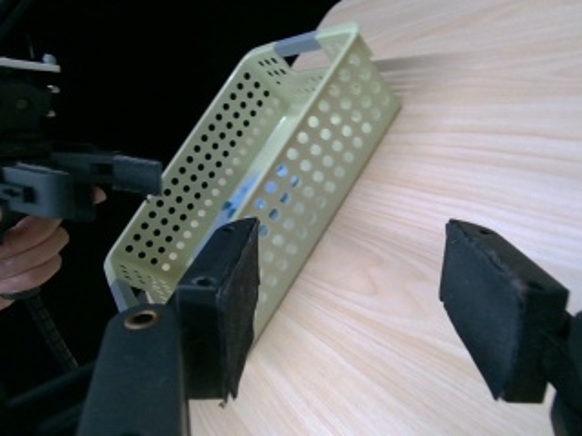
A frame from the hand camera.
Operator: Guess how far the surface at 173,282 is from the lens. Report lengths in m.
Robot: 0.464m
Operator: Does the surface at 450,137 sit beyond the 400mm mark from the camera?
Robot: no
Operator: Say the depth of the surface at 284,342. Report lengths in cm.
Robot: 30.5cm
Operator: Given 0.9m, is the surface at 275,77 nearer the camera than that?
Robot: yes
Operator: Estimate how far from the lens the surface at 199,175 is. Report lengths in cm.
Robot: 46.5cm
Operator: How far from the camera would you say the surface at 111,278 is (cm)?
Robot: 39.1cm
